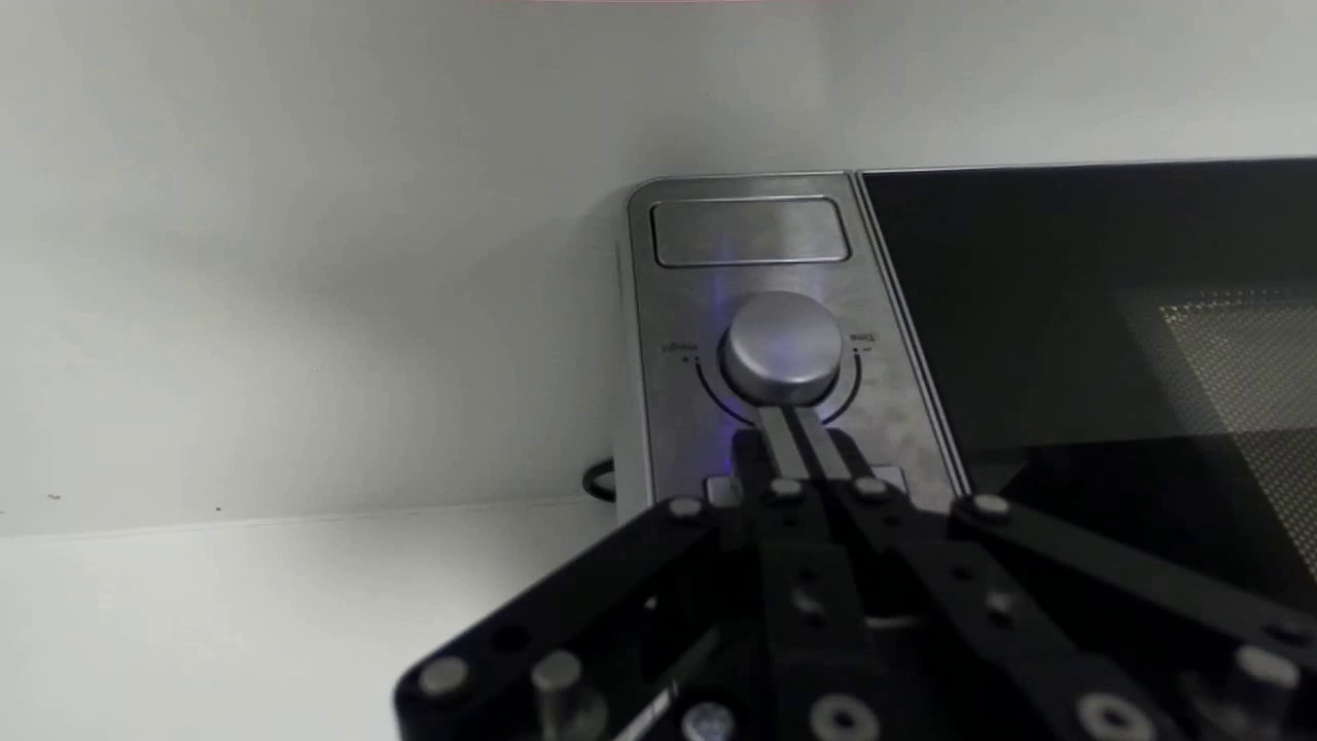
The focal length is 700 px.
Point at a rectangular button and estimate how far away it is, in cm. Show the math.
Pixel: (770, 230)
Edge pixels: (655, 234), (842, 228)
Span in the image = √((842 - 655)² + (234 - 228)²) = 187 px
Actual span ≈ 5.9 cm
Distance = focal length · actual span / span in the image = 700 · 5.9 / 187 = 22.1 cm
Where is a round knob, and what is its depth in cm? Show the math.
Pixel: (784, 336)
Edge pixels: (722, 348), (842, 348)
Span in the image = 842 - 722 = 120 px
Actual span ≈ 3.1 cm
Distance = focal length · actual span / span in the image = 700 · 3.1 / 120 = 18.1 cm
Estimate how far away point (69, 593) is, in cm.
44.9
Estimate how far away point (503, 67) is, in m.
0.205
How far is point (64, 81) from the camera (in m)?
0.198
